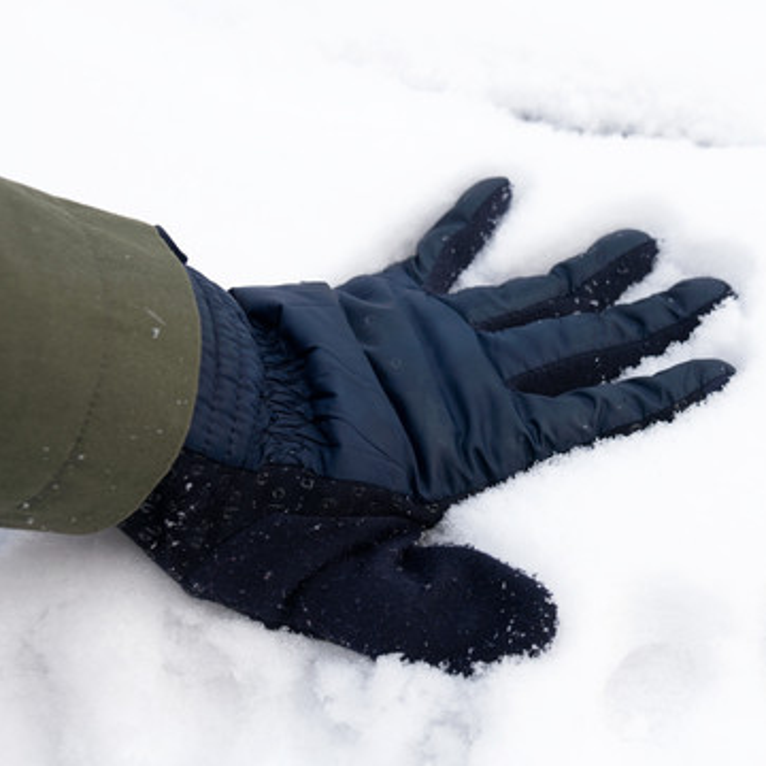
How far does the camera sit from the spot at pixel 150,175, in centimetres? Roughly is fine. Use a full sentence.
Answer: In camera coordinates, the spot at pixel 150,175 has a depth of 65 centimetres.
What's the distance to the black glove at pixel 407,435 from the camera position, in centimetres? Roughly is fine. Use a full sentence.
Answer: Measured from the camera, the black glove at pixel 407,435 is 52 centimetres away.
From the camera, how far is the glove cuff at pixel 226,381, in centimetres? Roughly is fine. Use a full sentence.
Answer: The depth of the glove cuff at pixel 226,381 is 48 centimetres.
Let me know the depth of the spot at pixel 101,118. (Unit: centimetres) Roughly is fine. Use a full sentence.
Answer: The scene depth at the spot at pixel 101,118 is 67 centimetres.
